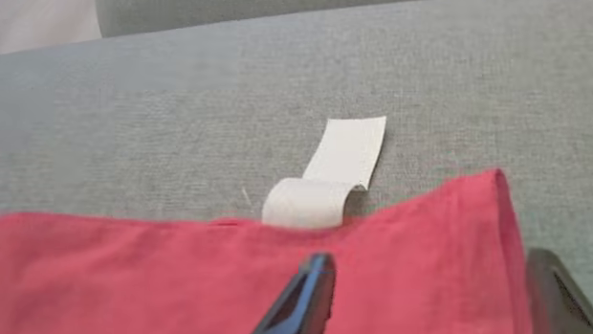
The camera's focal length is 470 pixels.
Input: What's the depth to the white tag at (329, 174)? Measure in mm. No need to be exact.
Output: about 169 millimetres
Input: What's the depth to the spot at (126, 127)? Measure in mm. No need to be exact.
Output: about 226 millimetres
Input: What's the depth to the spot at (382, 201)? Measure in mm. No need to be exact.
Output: about 155 millimetres
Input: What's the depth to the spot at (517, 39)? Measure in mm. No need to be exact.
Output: about 198 millimetres
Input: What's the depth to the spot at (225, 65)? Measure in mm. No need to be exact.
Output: about 245 millimetres
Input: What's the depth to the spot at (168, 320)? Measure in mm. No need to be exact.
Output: about 143 millimetres
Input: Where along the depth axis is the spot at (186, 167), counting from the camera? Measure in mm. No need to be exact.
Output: about 194 millimetres
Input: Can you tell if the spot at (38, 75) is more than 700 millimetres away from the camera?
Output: no
